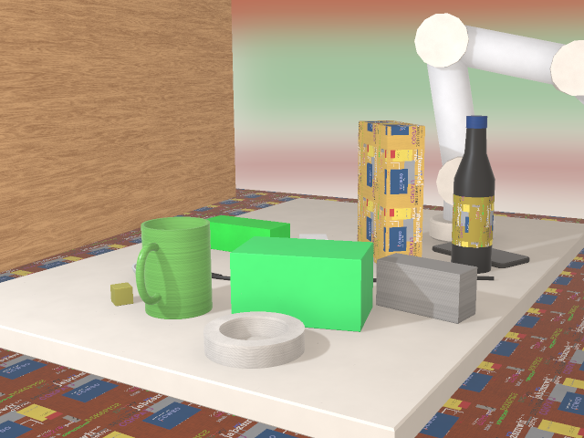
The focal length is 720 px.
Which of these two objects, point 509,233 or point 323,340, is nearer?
point 323,340

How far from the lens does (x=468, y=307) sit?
0.87 meters

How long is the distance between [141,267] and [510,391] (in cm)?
180.0

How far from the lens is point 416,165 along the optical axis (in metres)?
1.06

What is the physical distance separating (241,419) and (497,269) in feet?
4.18

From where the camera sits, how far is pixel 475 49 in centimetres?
121.0

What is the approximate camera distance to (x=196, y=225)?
0.93 meters

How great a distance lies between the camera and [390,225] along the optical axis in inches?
42.32

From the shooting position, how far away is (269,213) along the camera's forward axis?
5.090ft

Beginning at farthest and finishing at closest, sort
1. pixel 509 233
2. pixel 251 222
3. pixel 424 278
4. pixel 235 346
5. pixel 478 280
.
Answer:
pixel 509 233 > pixel 251 222 > pixel 478 280 > pixel 424 278 > pixel 235 346

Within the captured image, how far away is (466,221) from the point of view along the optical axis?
3.468ft

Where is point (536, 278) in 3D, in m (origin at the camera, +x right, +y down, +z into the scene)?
(0.353, 0.087, 1.039)

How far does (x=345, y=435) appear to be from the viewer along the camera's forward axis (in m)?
0.63

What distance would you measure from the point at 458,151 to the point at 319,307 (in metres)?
0.54

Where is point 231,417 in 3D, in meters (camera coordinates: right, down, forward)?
(-0.183, 0.599, 2.166)

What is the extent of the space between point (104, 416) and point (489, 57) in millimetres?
1586

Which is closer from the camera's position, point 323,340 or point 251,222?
point 323,340

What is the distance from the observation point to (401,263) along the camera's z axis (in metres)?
0.89

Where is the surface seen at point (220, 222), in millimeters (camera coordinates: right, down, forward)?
(-122, 5, 1226)

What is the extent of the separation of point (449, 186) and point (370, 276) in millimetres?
423

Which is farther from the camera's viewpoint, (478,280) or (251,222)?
(251,222)

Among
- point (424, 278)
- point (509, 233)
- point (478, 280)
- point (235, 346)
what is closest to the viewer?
point (235, 346)

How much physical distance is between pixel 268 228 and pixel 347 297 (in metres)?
0.37
